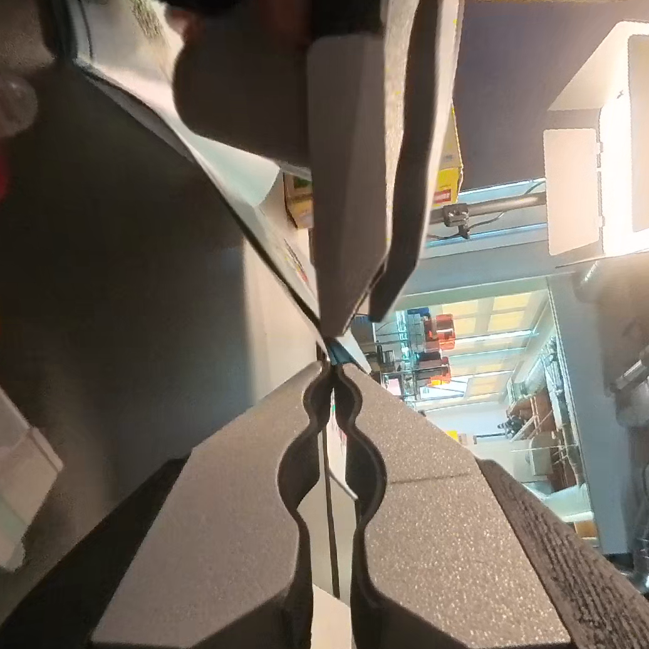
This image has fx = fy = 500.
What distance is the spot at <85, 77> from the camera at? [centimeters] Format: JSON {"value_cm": 16.8}
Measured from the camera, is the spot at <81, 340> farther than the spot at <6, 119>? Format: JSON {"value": true}
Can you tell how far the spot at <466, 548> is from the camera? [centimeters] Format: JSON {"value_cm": 7.2}
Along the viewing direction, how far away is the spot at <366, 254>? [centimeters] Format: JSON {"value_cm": 12.4}
